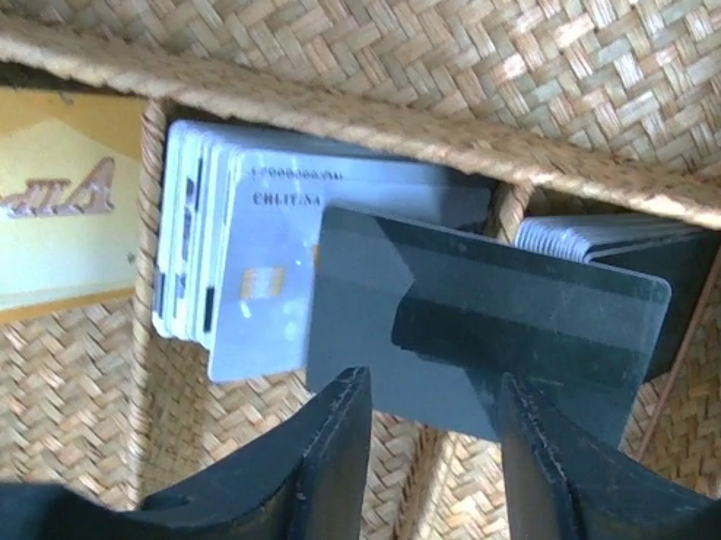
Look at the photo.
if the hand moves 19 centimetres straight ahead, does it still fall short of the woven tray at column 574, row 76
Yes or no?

No.

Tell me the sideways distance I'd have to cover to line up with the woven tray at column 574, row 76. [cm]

4.3 right

